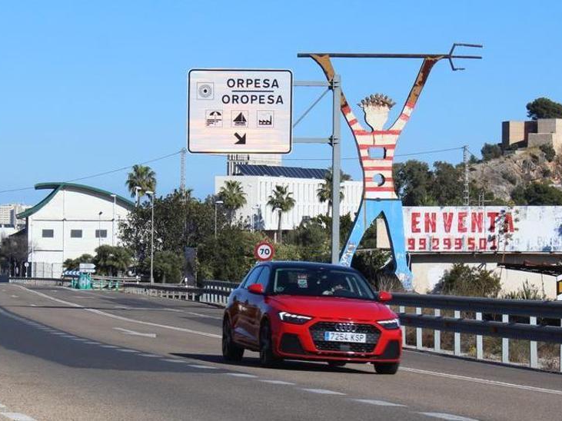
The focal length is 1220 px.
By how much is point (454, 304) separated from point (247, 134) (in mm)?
13073

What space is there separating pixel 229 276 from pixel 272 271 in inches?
2437

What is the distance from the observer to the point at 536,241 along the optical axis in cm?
5867

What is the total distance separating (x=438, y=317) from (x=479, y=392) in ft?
29.2

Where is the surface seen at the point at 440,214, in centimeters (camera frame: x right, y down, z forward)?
(749, 20, 5790)

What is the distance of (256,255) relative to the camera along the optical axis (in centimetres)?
4421

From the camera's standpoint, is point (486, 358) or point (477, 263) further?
point (477, 263)

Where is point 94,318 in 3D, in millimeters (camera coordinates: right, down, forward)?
(-5138, 2987, 33573)

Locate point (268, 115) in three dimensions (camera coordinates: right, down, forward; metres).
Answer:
(-0.34, -2.61, 33.63)

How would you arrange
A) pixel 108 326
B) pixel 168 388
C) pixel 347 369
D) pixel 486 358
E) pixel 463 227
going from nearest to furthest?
pixel 168 388, pixel 347 369, pixel 486 358, pixel 108 326, pixel 463 227

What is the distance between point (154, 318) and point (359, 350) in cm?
1973

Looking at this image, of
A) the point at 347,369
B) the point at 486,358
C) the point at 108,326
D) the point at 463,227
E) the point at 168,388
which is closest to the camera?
the point at 168,388

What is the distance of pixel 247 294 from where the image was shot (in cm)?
1695

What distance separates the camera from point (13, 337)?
23259mm

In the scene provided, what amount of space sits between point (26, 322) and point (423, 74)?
17.4 m

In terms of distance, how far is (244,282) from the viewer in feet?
58.3

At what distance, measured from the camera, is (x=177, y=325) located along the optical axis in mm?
30511

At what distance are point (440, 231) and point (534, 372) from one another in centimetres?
4045

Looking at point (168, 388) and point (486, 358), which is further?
point (486, 358)

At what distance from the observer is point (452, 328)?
2149 cm

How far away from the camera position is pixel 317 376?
598 inches

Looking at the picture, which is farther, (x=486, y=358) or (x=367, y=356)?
(x=486, y=358)

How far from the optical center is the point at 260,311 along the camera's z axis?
16.0m
